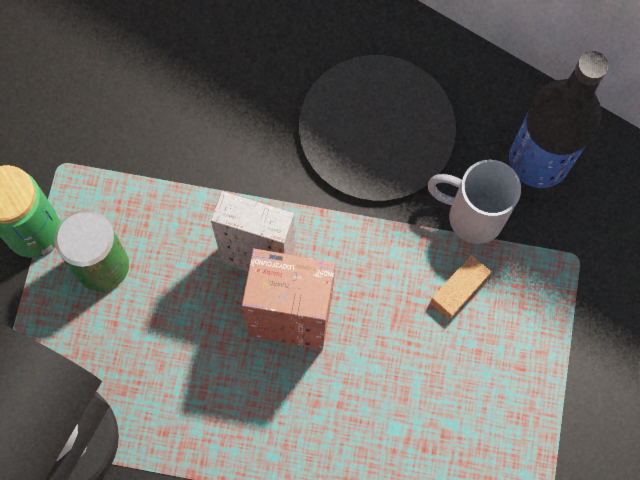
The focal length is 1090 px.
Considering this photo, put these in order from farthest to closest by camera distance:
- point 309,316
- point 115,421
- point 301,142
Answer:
point 301,142 > point 115,421 > point 309,316

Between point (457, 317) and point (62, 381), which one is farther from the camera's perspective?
point (457, 317)

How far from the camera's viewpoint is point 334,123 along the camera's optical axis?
139.4cm

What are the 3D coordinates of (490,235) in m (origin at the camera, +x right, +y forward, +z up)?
(0.207, 1.325, 0.005)

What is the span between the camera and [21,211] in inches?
47.38

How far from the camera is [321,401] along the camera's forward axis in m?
1.293

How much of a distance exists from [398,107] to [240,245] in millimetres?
308

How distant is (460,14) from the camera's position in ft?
4.659

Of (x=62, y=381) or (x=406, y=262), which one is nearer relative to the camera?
(x=62, y=381)

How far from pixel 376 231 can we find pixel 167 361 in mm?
300

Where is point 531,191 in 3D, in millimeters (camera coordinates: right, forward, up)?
(261, 1350, 60)

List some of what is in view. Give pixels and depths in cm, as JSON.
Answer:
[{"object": "bottle", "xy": [558, 128], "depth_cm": 118.3}]

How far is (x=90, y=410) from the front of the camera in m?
1.162

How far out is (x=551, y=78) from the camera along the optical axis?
4.664ft

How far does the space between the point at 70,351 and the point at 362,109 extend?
0.473m

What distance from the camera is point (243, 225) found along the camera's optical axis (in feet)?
3.863

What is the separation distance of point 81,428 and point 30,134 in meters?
0.422

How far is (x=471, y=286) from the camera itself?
131.1cm
